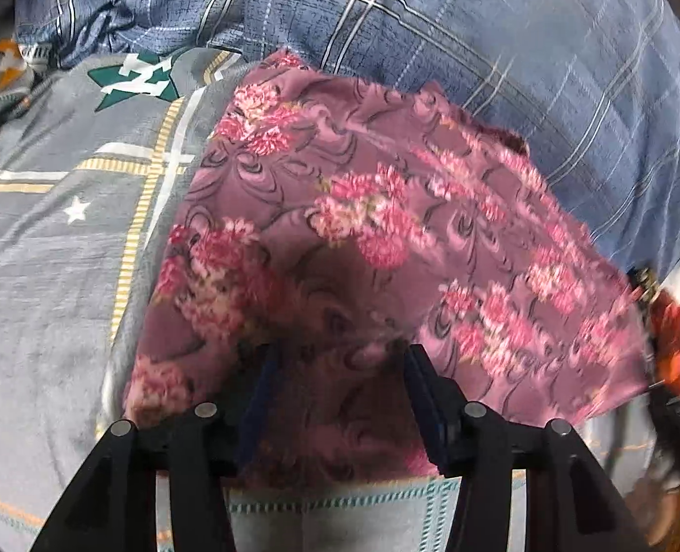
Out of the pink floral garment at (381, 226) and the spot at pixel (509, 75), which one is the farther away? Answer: The spot at pixel (509, 75)
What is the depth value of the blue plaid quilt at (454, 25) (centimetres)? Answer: Approximately 17.6 cm
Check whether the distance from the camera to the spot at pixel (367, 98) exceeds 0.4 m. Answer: No
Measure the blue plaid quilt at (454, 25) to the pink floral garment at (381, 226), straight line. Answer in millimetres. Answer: Approximately 207 mm
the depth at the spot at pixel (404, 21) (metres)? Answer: Approximately 0.178 m
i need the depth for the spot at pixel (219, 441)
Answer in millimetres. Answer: Approximately 66 mm
